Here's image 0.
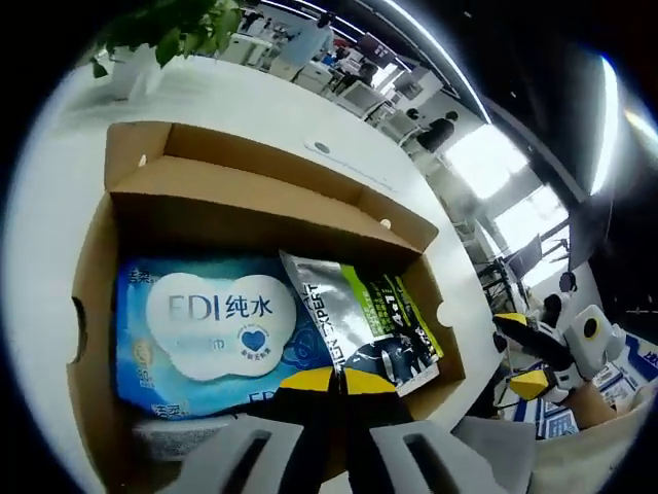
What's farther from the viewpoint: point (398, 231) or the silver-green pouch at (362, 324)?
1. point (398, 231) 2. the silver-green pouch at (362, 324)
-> 1.
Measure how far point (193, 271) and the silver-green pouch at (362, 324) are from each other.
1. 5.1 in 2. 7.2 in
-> 1.
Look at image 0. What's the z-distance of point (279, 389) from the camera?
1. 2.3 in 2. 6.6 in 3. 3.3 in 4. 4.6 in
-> 3.
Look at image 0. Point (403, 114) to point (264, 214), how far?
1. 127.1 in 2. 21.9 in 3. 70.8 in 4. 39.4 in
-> 1.
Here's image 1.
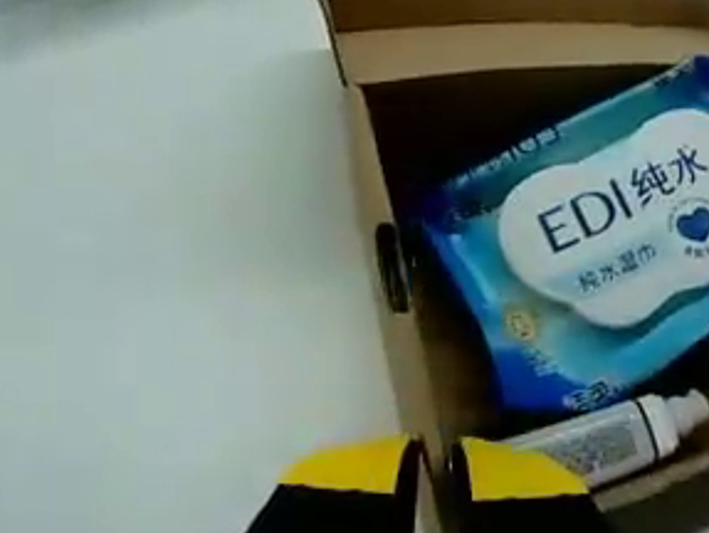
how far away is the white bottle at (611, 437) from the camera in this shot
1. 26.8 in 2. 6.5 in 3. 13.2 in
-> 2.
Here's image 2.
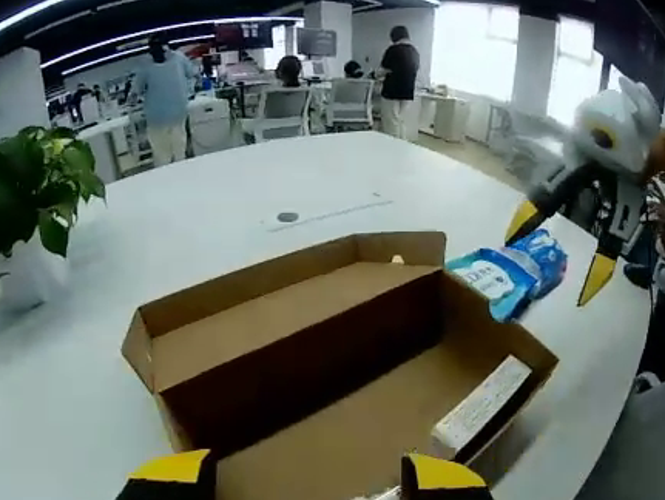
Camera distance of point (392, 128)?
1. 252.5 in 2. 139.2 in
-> 2.
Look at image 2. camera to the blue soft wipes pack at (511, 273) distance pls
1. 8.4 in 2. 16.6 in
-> 2.
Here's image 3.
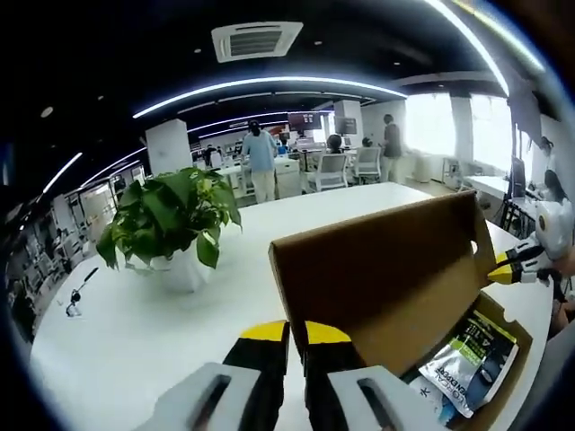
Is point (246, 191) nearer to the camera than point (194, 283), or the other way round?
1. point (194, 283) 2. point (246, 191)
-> 1.
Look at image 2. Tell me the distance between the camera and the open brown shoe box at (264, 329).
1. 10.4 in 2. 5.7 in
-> 1.
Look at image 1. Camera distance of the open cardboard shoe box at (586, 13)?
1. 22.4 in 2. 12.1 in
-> 2.
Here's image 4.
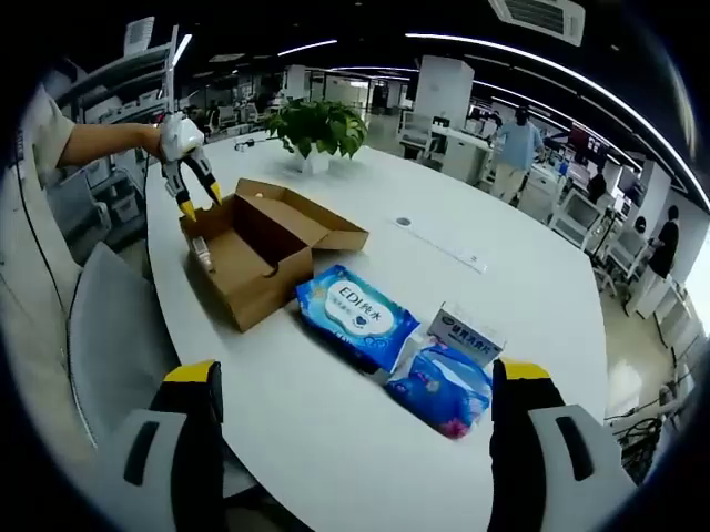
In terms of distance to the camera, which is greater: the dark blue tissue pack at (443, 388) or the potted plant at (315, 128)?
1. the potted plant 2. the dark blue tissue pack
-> 1.
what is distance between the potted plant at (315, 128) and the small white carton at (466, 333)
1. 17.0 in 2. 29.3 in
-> 2.
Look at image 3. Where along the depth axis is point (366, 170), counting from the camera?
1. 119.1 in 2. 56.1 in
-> 1.
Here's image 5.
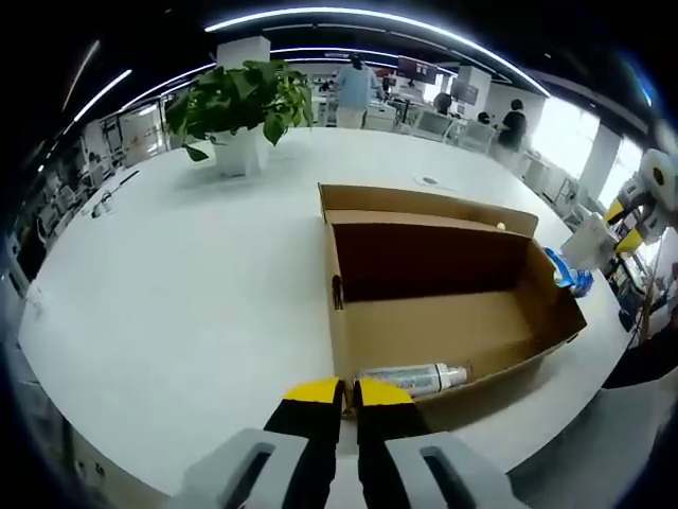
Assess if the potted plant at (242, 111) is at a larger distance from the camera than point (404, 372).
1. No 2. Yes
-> 2.
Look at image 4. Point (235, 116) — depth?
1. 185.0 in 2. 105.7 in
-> 1.
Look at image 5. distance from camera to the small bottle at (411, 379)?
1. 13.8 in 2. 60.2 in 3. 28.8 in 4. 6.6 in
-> 4.
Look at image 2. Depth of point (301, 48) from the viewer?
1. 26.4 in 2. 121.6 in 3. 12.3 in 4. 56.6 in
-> 2.
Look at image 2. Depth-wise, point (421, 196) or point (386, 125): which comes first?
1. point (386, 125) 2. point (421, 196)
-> 2.
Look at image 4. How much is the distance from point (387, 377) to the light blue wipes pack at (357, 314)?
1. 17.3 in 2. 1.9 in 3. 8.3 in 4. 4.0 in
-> 4.
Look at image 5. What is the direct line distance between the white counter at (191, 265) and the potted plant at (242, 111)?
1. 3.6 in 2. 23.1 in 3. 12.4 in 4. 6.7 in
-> 3.
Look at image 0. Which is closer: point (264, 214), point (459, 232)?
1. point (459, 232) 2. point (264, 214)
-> 2.
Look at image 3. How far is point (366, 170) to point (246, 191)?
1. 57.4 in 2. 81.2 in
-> 2.
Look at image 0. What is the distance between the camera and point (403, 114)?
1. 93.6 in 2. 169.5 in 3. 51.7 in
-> 1.
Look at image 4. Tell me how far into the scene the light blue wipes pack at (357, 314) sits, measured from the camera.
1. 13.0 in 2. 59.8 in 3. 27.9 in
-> 1.
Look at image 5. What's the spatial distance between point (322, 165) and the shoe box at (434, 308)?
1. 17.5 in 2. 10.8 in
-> 1.
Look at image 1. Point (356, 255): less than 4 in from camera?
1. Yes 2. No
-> 2.
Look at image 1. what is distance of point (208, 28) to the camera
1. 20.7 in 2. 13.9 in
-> 2.
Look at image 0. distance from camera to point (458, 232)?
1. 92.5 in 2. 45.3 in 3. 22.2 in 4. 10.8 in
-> 1.
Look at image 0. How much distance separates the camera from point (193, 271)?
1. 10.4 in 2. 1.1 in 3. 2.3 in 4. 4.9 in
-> 4.
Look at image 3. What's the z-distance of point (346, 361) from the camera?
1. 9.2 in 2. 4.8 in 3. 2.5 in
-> 3.
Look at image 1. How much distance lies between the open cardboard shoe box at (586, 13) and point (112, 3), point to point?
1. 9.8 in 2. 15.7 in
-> 2.
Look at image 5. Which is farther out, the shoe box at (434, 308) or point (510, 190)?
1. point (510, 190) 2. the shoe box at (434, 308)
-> 1.
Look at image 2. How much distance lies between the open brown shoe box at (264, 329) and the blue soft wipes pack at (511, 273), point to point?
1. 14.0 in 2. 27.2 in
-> 1.
